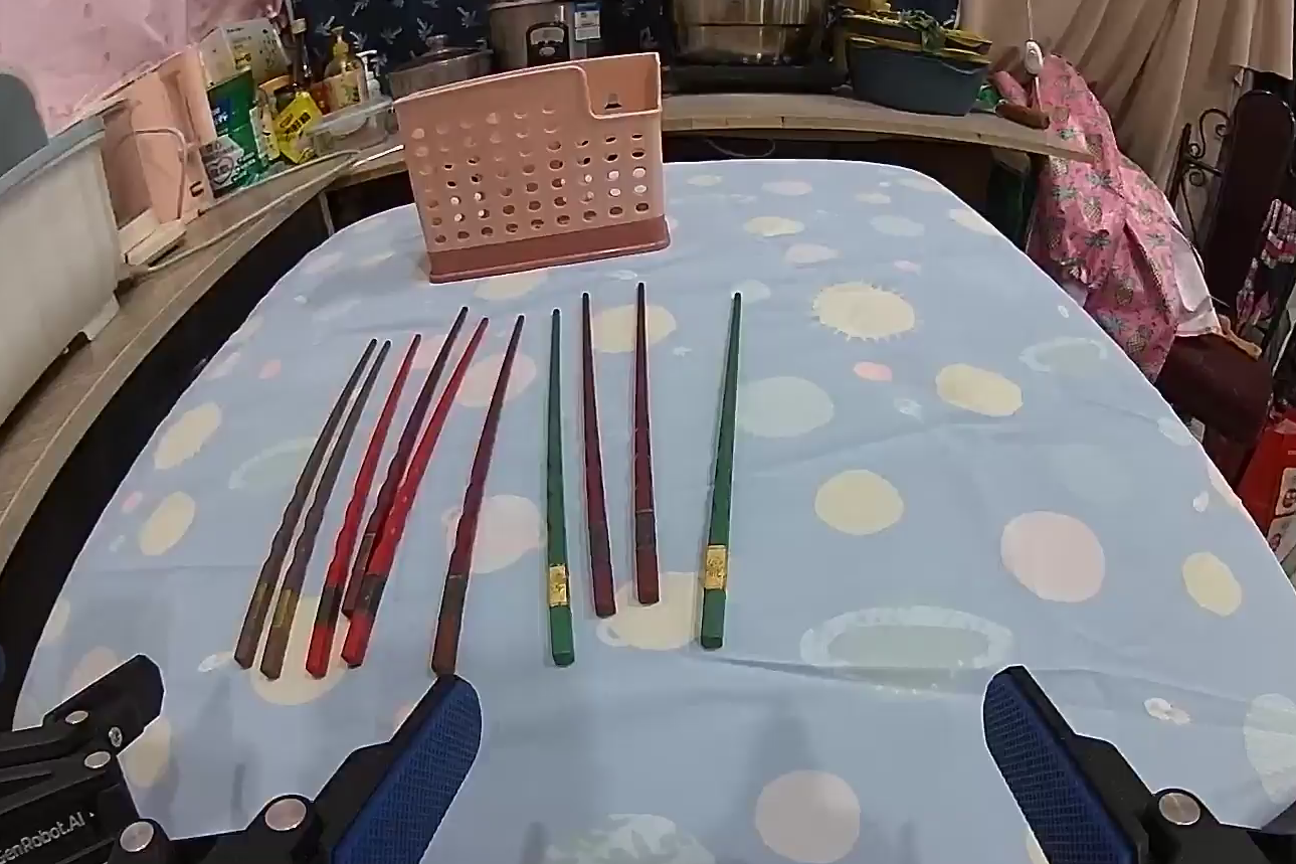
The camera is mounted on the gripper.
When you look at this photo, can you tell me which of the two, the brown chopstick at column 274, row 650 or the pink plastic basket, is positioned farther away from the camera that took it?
pink plastic basket
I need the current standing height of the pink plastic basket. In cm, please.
13.5
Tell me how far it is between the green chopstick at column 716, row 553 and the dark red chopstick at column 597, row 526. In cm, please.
4.9
